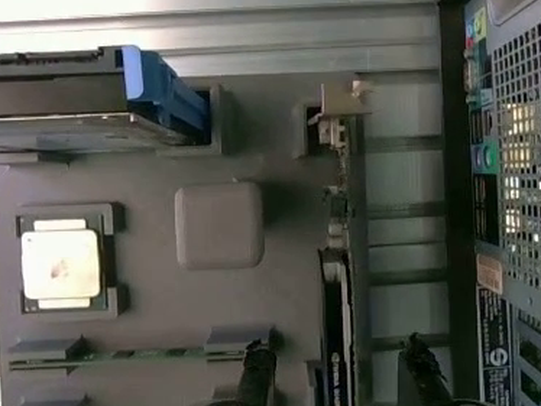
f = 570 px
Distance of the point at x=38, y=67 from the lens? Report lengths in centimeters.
roughly 18.4 cm

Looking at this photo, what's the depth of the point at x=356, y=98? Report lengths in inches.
roughly 8.2 in

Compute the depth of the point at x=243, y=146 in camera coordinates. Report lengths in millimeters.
roughly 332 mm

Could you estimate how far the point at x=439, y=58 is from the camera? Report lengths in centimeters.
roughly 31.9 cm

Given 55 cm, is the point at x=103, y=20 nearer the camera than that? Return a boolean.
true

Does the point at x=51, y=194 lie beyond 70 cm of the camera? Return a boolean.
false

